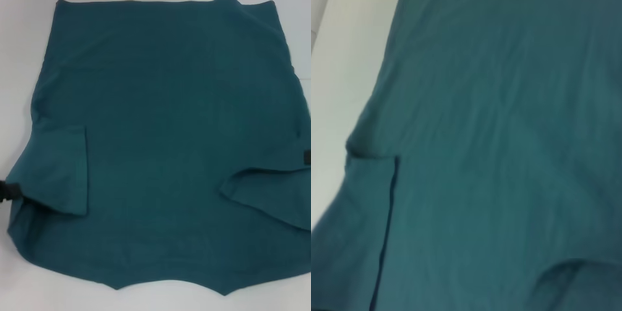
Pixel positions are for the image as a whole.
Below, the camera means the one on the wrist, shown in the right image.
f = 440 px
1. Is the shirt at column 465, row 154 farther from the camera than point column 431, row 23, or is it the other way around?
Point column 431, row 23.
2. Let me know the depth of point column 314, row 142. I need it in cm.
76.0 cm.
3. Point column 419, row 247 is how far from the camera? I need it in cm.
45.3 cm.
